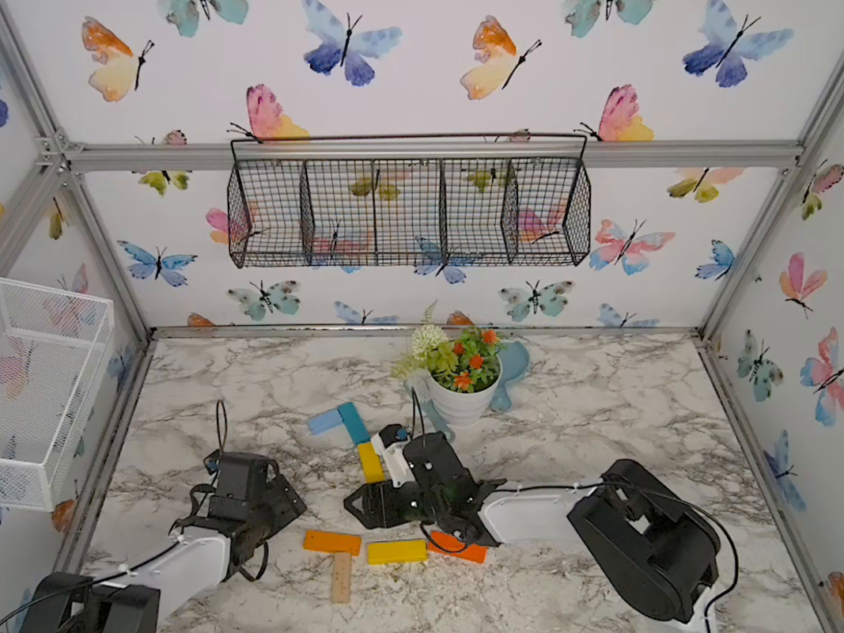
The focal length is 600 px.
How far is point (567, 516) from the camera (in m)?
0.565
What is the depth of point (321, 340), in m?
1.241
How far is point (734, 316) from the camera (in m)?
1.206
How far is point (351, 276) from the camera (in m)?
1.176
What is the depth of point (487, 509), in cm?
71.6
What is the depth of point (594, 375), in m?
1.166
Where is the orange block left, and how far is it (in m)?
(312, 540), 0.938 m
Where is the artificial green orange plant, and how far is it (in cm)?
(469, 362), 98.4 cm
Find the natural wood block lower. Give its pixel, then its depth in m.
(340, 589), 0.883 m
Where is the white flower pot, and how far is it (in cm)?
(465, 408), 103.6 cm
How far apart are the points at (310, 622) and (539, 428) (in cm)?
51.9
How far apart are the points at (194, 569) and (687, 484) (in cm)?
81.2
